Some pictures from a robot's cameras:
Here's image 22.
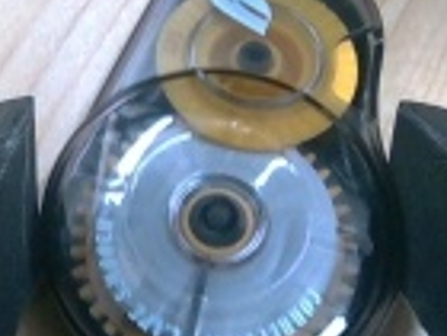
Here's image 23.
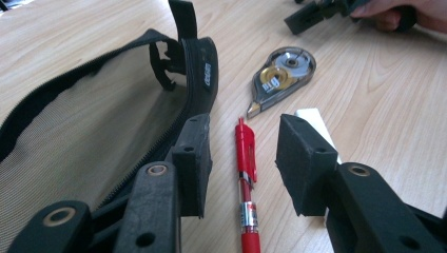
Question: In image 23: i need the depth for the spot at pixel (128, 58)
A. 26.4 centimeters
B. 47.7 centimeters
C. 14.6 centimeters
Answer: A. 26.4 centimeters

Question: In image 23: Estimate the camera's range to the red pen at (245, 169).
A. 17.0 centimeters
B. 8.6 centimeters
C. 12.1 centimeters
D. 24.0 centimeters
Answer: A. 17.0 centimeters

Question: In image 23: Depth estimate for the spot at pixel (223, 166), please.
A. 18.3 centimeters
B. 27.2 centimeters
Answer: A. 18.3 centimeters

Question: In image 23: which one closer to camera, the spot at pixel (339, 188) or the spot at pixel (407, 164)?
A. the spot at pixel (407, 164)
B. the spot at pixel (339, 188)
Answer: B. the spot at pixel (339, 188)

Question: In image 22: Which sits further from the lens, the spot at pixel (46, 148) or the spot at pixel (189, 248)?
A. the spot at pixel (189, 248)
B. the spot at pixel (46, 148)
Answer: B. the spot at pixel (46, 148)

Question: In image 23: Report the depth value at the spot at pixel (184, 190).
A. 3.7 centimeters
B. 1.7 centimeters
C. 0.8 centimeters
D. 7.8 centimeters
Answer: D. 7.8 centimeters

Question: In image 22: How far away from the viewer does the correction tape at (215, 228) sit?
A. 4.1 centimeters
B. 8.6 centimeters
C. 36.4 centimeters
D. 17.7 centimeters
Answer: B. 8.6 centimeters

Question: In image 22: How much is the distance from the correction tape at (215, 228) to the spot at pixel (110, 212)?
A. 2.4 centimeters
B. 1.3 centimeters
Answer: B. 1.3 centimeters

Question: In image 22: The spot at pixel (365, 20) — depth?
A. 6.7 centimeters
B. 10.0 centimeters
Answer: B. 10.0 centimeters

